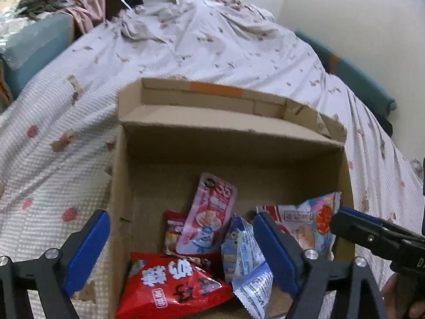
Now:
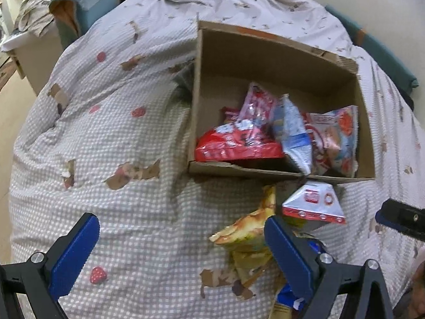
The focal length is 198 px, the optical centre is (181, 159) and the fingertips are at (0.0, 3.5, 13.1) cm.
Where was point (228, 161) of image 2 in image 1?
out of view
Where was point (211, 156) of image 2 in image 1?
[136, 318]
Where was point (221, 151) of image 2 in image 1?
[148, 312]
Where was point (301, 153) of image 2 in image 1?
[256, 291]
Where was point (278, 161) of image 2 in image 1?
[227, 301]
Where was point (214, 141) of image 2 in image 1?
[139, 298]
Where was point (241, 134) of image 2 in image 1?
[175, 285]
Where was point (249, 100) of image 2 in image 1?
[199, 201]
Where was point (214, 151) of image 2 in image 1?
[139, 312]
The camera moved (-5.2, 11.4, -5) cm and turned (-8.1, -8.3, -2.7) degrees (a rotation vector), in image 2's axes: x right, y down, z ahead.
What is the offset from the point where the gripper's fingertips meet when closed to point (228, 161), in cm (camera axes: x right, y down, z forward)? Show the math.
Same point in image 1: out of view, so can't triangulate
Depth by eye ~ 19.4 cm
Right of the camera ~ 4.8 cm
Down from the camera ~ 0.2 cm
Offset = (right, down, depth) - fingertips = (4.8, 0.2, 19.4) - (0.0, 3.5, 13.1) = (4.8, -3.3, 6.3) cm
If I closed now, would that point be between the fingertips? no
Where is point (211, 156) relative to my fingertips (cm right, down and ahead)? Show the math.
Same point in image 1: (136, 318)
Lens distortion: too large to triangulate
Depth by eye ~ 19.0 cm
Right of the camera = (x - centre x) * depth / focal length = (211 - 181) * 19.0 / 198 = 2.9 cm
Down from the camera = (y - centre y) * depth / focal length = (156 - 159) * 19.0 / 198 = -0.3 cm
Offset = (right, down, depth) - fingertips = (2.9, -0.3, 19.0) - (0.0, 3.5, 13.1) = (2.9, -3.8, 5.9) cm
If I closed now, would that point be between the fingertips? no
